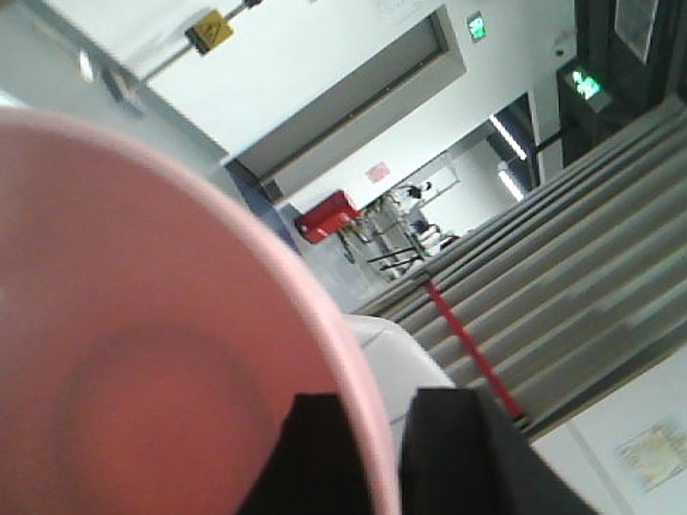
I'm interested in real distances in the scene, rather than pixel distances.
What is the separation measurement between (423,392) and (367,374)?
0.053ft

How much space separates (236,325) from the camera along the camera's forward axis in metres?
0.146

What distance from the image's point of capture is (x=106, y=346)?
0.508 ft

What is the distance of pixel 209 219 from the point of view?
5.17 inches

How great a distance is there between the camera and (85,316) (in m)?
0.152

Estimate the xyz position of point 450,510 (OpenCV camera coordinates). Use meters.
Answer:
(0.013, 0.031, 0.084)

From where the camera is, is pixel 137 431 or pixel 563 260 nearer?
pixel 137 431

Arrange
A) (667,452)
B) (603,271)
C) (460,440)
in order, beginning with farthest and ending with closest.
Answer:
(603,271), (667,452), (460,440)

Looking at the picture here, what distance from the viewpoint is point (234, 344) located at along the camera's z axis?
0.149 m

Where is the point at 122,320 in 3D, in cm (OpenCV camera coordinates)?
(-4.8, 1.4, 15.3)

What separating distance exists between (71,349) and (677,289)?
2.887m

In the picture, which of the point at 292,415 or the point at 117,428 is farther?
the point at 117,428

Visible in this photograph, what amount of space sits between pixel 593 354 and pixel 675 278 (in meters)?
0.447

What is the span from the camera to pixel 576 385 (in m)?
2.800

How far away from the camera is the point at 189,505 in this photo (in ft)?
0.501

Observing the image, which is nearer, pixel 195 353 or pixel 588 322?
pixel 195 353

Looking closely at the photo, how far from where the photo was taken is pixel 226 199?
4.34 inches

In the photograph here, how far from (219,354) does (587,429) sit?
2.453m

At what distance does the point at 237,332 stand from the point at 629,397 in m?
2.484

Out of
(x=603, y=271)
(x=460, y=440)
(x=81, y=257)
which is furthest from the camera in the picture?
(x=603, y=271)

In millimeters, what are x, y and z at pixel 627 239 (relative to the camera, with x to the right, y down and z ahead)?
(1202, -78, 2872)

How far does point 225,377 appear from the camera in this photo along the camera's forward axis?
0.152 m

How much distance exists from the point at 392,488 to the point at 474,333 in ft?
9.734
